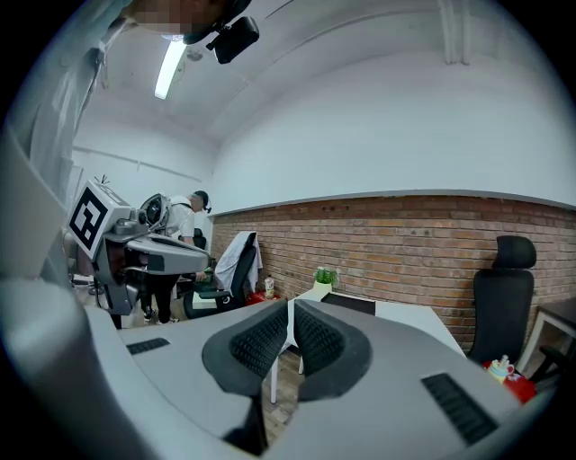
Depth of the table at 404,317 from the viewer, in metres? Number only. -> 0.507
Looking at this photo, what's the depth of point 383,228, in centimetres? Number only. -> 81.6
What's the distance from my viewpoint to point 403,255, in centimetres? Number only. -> 71.5
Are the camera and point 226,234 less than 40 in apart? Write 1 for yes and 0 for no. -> 0
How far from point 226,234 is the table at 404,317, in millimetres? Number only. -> 2347
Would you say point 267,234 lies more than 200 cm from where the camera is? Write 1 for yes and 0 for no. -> 0
